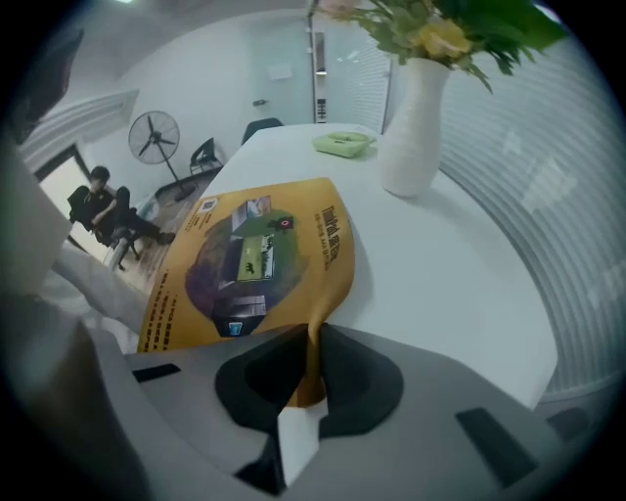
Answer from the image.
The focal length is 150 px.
1. Give the pixel coordinates of the vase.
412,136
2. What's the range from the camera to the spot at 404,159?
17.5 cm
